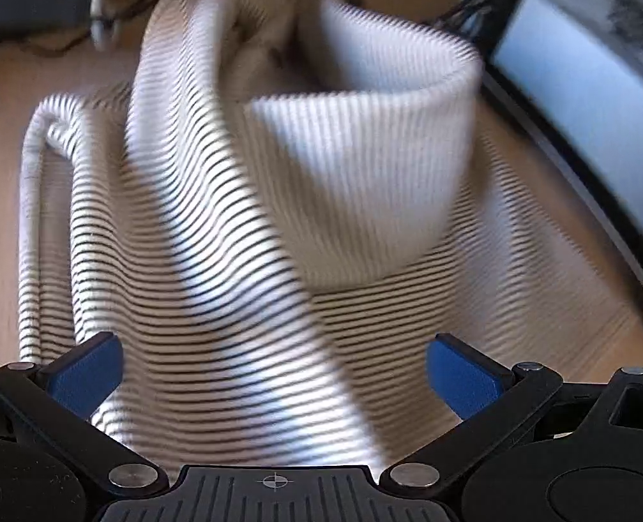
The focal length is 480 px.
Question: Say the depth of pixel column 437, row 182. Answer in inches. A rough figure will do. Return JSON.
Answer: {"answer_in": 7}

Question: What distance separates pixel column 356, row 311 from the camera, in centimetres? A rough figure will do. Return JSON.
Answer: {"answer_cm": 20}

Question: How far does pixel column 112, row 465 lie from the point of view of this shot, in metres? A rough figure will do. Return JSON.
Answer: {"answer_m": 0.06}

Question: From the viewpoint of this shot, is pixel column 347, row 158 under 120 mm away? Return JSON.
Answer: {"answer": false}

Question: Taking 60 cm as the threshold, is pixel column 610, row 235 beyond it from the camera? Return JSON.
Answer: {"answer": false}

